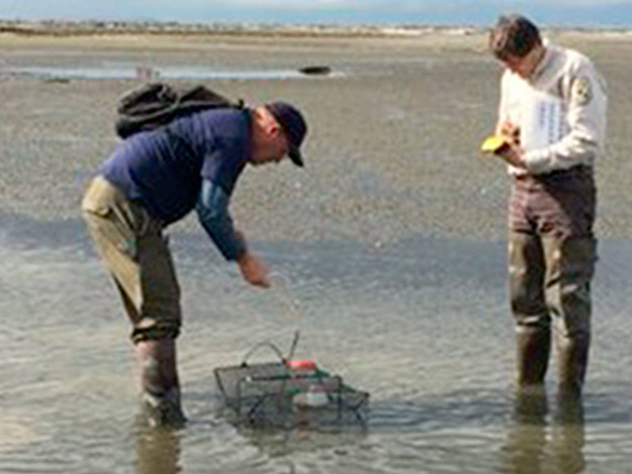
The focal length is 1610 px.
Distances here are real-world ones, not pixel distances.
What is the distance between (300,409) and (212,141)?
1.36m

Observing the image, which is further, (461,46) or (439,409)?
(461,46)

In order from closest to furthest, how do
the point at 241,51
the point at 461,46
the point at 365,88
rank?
the point at 365,88, the point at 241,51, the point at 461,46

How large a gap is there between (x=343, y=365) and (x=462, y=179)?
873 cm

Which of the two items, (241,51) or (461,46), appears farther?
(461,46)

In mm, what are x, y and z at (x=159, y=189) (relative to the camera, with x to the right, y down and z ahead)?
(-700, -214, 7225)

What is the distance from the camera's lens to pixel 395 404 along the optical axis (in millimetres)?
7892

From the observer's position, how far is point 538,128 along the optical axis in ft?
25.6

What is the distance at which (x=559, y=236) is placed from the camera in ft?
25.6

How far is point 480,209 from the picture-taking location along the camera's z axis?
14.8 m

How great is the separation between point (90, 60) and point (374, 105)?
76.7ft

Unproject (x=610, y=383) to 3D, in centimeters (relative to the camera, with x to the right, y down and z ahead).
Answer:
(154, 76, 840)

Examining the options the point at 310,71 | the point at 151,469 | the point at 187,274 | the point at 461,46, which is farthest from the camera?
the point at 461,46

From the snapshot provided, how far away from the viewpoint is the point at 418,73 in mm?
39669

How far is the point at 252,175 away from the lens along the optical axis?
1697 centimetres

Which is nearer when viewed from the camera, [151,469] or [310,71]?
[151,469]

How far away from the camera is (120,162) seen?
7.26 m

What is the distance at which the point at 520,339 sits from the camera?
8109 mm

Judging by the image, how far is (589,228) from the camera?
25.8 ft

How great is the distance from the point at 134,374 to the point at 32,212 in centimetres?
637

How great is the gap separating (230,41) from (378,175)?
62.3 m

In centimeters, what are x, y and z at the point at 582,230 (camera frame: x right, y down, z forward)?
(129, -3, 781)

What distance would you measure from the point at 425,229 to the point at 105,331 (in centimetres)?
484
